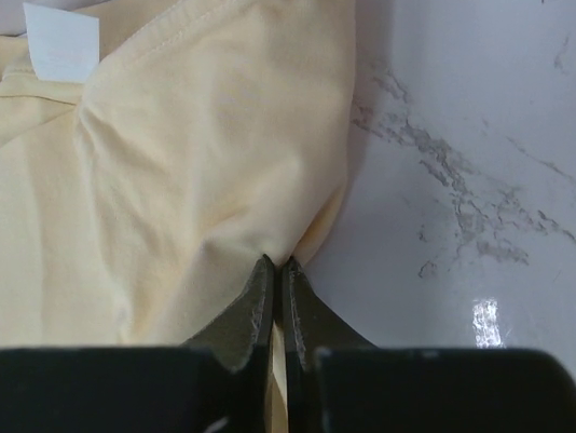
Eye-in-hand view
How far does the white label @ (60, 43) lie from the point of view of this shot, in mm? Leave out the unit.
151
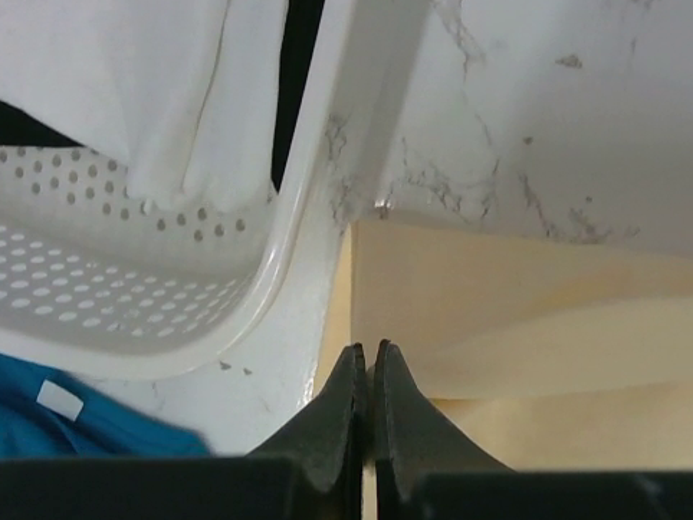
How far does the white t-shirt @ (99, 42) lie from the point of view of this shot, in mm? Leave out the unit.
238
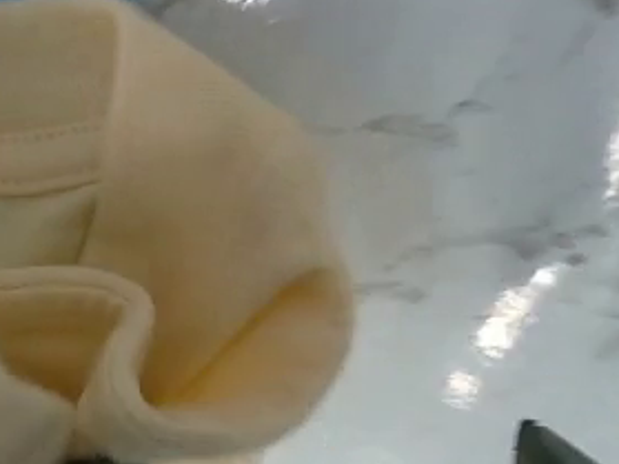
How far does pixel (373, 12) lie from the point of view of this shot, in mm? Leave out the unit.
151
